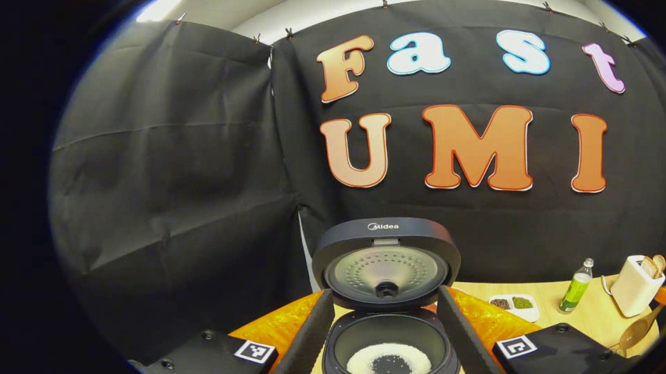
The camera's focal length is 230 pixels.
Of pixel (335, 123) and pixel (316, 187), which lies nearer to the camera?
Pixel (335, 123).
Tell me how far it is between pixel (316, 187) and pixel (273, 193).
21.5 centimetres.
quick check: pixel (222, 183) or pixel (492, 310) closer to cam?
Pixel (492, 310).
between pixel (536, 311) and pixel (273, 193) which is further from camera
Pixel (273, 193).
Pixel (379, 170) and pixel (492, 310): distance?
74.0 centimetres.
